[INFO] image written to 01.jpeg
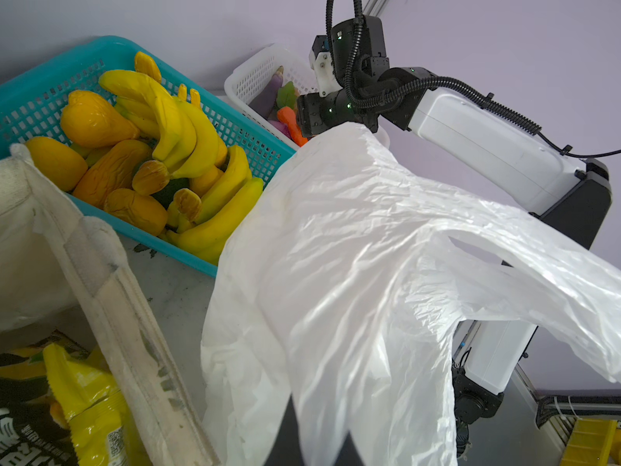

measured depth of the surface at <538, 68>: 19.3 inches
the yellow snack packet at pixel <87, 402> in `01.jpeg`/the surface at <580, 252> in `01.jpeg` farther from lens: The yellow snack packet at pixel <87, 402> in `01.jpeg`
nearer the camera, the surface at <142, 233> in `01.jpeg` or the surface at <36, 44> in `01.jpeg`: The surface at <142, 233> in `01.jpeg`
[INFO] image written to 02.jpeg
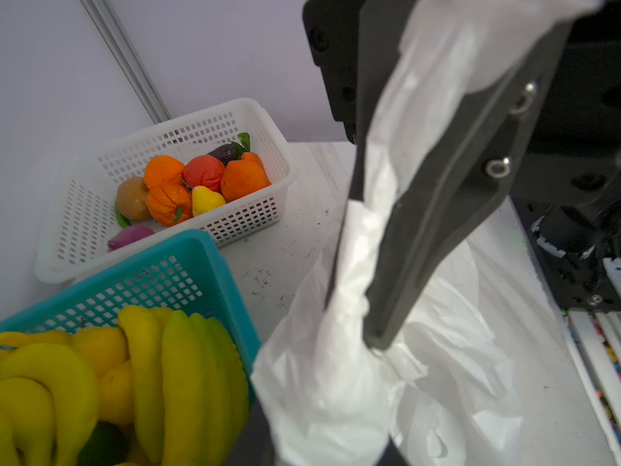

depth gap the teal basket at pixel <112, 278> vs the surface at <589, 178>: 9.0 inches
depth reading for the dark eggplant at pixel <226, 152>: 20.2 inches
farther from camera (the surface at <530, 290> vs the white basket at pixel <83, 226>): The white basket at pixel <83, 226>
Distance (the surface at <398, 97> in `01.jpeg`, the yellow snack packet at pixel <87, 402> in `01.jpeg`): 15.7 inches
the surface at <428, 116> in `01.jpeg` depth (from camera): 12.1 inches
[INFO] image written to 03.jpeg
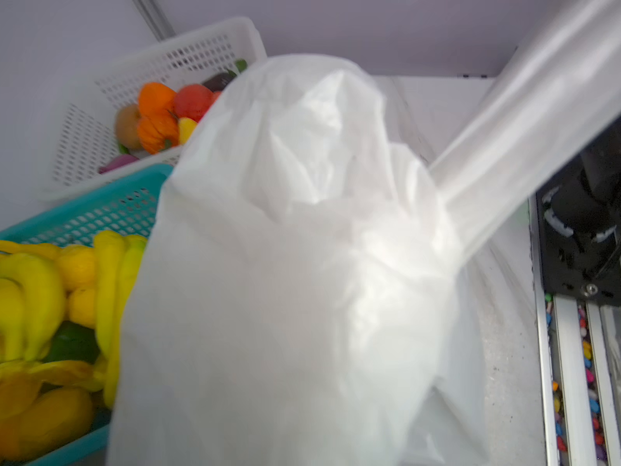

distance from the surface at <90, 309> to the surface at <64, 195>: 6.1 inches
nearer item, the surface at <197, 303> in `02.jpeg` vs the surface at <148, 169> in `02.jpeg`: The surface at <197, 303> in `02.jpeg`
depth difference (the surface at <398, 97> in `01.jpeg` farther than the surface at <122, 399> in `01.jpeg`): 4.2 inches
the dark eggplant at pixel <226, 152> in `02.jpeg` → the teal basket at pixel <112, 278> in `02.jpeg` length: 11.4 inches
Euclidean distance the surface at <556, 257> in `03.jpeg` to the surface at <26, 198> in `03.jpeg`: 30.2 inches
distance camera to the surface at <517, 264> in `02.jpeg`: 14.4 inches
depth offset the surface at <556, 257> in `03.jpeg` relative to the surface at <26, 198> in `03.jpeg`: -5.5 inches
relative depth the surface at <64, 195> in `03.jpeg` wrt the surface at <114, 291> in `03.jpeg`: 2.4 inches
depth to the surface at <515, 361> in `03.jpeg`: 10.6 inches
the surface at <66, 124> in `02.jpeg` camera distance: 17.8 inches
